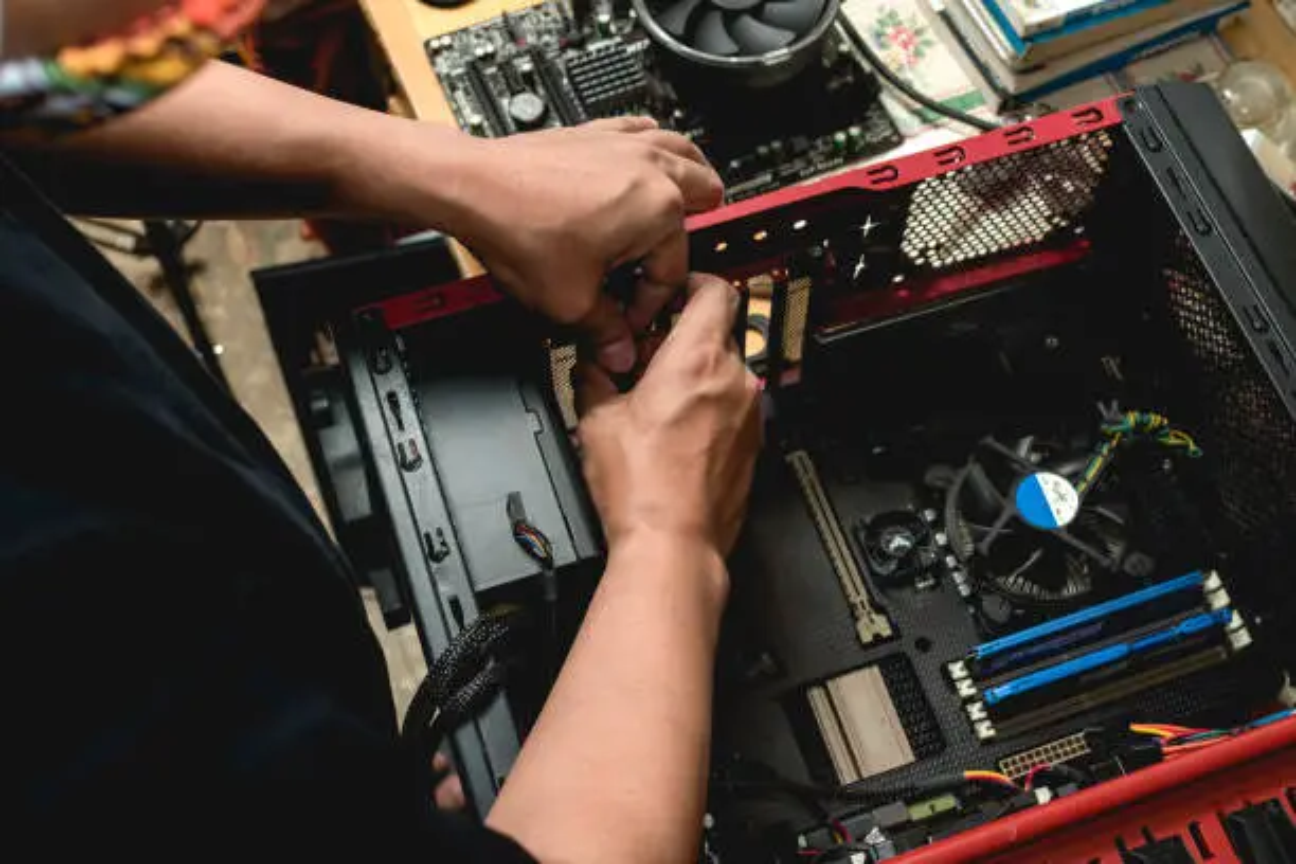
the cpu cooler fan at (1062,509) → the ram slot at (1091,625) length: 53 mm
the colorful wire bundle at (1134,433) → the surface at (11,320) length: 500 mm
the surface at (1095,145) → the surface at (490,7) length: 383 mm
